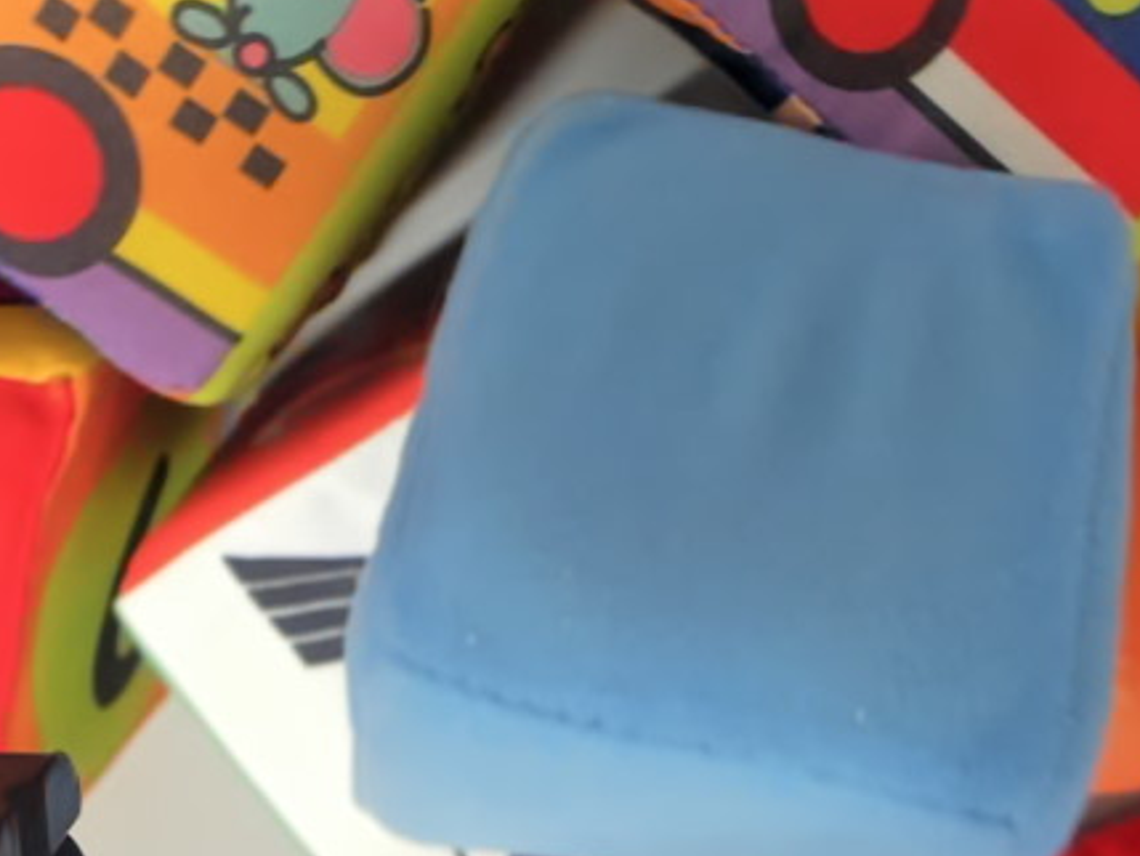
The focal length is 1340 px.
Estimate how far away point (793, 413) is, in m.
0.14
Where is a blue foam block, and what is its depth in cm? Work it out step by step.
Position in the image: (740, 596)
Edges: (409, 449), (1119, 570)
Size in the image = √((1119 − 409)² + (570 − 449)²) = 720 px
Physical size ≈ 7.3 cm
Distance from the camera = focal length × physical size ÷ size in the image = 1340 × 7.3 ÷ 720 = 13.6 cm
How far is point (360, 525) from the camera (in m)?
0.18
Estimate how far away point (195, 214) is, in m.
0.16
